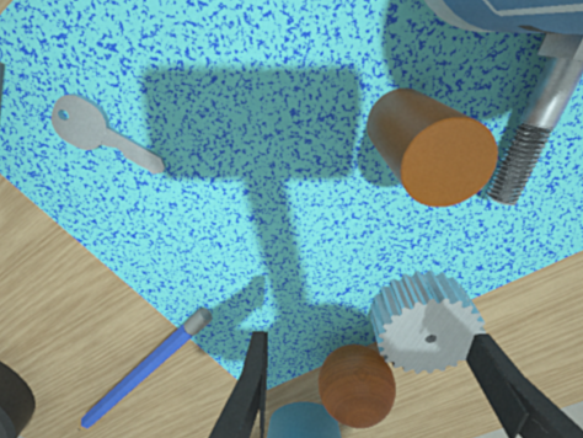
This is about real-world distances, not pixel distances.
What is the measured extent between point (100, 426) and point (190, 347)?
0.353ft

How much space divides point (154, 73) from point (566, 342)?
0.817 ft

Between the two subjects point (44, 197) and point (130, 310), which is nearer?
point (44, 197)

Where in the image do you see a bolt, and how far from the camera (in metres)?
(544, 110), 0.122 metres

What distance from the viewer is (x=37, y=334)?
0.643 ft

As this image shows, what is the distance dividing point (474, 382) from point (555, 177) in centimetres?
13.4

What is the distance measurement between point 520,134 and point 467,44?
0.04 m

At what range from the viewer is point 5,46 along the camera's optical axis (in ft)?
0.41

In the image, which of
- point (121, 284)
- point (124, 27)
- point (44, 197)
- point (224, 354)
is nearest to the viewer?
point (124, 27)

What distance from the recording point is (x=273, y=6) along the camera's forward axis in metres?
0.12

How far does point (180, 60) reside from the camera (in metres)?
0.13

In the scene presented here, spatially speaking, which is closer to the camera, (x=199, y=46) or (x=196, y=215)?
(x=199, y=46)

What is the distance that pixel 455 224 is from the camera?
0.523 ft

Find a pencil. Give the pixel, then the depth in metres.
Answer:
[148,366], 0.193 metres

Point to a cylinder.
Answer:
(432, 147)

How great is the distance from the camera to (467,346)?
0.549ft

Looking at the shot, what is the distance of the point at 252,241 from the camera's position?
0.538 feet

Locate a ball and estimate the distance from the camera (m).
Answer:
(357,386), 0.164 m

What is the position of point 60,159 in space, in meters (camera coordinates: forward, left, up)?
(0.145, 0.096, 0.025)

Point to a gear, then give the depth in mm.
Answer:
(424, 322), 160 mm

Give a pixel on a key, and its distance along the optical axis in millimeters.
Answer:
(99, 132), 136 millimeters

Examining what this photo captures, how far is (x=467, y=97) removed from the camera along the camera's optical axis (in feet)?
0.44

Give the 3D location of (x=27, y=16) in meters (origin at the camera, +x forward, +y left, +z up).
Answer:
(0.121, 0.091, 0.070)
